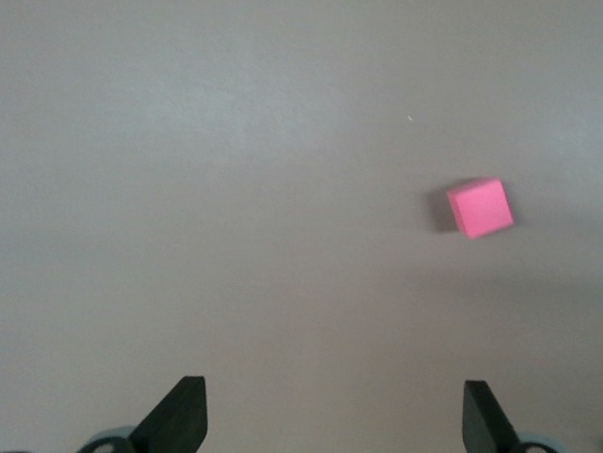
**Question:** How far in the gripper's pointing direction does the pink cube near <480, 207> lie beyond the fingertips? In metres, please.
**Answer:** 0.393

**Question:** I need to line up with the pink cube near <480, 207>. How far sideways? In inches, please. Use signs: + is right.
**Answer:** 6.2

